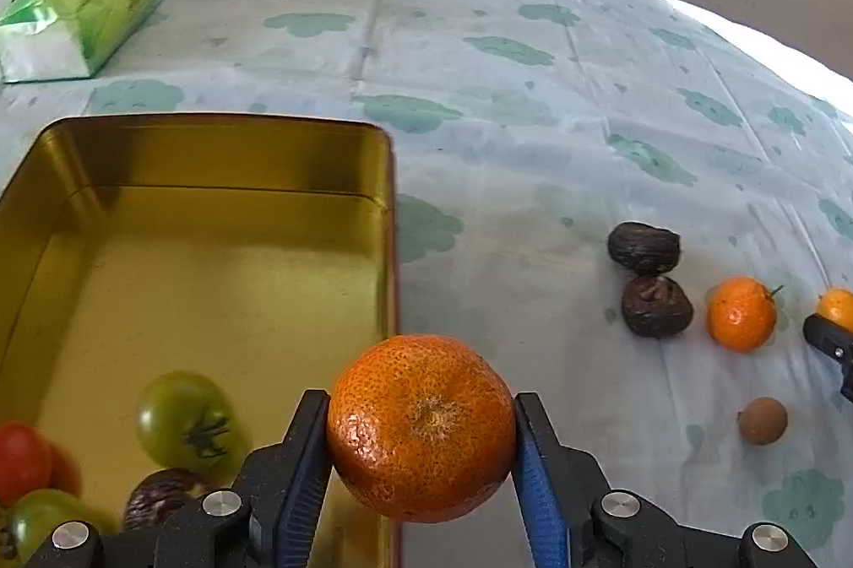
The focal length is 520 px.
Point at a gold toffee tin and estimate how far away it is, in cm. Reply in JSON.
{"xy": [248, 239], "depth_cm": 23.5}
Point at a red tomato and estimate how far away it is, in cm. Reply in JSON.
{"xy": [13, 462], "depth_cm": 13.4}
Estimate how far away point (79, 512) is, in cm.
13.2
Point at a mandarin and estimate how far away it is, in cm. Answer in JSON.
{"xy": [421, 429], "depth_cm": 9.7}
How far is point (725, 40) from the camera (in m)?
0.510
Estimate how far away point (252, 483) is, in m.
0.080
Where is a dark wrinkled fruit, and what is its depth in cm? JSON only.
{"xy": [164, 496], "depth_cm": 13.8}
